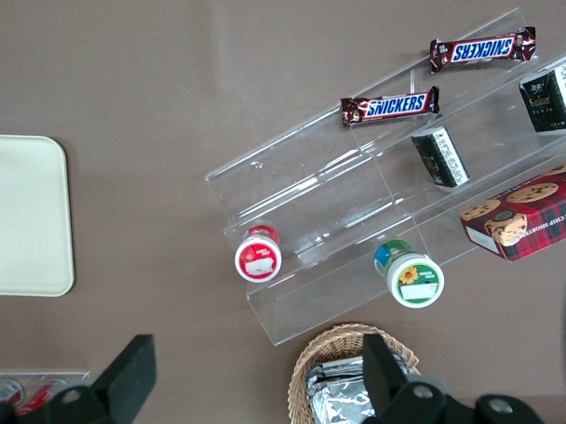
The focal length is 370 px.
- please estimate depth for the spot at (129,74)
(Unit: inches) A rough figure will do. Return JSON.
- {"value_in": 22}
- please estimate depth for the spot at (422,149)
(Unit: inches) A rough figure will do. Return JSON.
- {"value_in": 19}
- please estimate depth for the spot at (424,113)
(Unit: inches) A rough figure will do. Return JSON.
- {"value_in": 21}
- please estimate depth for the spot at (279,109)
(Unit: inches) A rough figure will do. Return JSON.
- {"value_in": 22}
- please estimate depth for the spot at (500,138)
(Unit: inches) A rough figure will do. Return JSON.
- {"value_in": 22}
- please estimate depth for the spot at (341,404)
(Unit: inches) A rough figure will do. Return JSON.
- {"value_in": 21}
